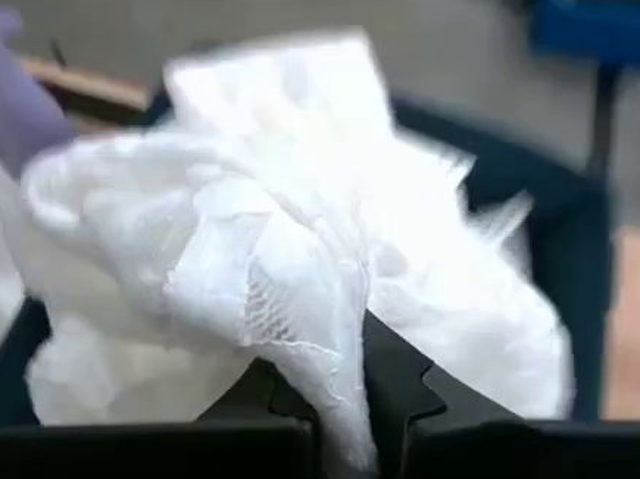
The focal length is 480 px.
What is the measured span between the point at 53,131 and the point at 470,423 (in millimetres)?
322

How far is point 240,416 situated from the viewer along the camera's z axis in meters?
0.059

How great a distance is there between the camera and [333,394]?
70mm

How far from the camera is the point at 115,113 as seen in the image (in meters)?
0.417

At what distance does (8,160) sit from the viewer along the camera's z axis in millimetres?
293

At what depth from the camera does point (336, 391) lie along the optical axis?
69 millimetres

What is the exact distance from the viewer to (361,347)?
3.23 inches

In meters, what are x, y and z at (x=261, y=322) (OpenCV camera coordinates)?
(-0.010, 0.013, 0.077)

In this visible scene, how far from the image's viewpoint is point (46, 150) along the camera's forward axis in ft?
0.987

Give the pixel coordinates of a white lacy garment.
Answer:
(280,229)

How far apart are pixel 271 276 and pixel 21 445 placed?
50mm

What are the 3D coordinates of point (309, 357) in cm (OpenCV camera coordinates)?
(-0.2, 1.9, 7.5)

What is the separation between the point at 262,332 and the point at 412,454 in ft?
0.099

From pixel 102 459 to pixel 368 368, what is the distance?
0.049m

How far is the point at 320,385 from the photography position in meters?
0.069
